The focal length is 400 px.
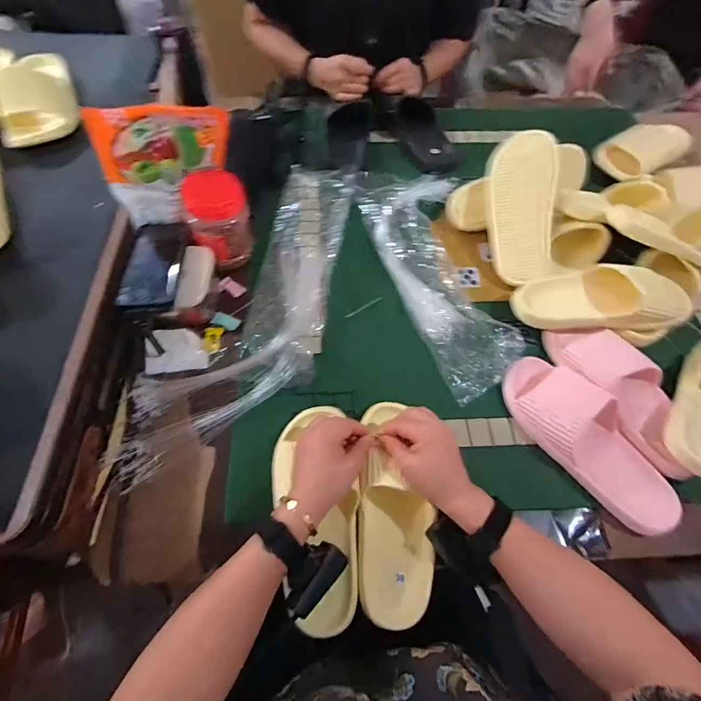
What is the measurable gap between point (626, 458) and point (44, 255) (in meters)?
0.930

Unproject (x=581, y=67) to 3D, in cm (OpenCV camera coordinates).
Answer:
(57.9, -70.9, 99.2)

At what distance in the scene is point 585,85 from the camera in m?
1.003

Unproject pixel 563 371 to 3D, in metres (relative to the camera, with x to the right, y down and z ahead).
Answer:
(0.301, 0.029, 0.559)

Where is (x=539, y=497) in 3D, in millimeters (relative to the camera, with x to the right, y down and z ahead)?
(336, 261, 704)

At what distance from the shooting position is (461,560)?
435 millimetres

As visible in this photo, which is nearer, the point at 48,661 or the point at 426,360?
the point at 426,360

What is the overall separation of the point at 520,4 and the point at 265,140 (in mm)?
2076

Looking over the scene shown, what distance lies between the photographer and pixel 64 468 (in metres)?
0.447

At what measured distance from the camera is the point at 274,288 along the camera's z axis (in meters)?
0.640

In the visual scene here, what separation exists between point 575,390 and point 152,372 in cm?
59.4

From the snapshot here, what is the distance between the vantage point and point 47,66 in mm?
674

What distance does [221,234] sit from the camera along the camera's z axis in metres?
0.611

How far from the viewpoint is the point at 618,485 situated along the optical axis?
1.629 ft

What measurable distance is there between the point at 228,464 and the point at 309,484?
157mm

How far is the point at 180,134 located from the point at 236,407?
389 mm

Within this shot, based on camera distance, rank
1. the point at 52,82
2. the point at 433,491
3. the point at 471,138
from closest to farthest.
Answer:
the point at 433,491 → the point at 52,82 → the point at 471,138

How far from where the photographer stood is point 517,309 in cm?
61.8

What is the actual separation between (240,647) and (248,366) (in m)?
0.330

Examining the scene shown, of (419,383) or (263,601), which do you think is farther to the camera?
(419,383)

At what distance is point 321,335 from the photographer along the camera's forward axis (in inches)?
24.07

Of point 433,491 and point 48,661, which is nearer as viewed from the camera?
point 433,491

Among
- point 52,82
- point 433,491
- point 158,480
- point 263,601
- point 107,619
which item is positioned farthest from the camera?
point 107,619
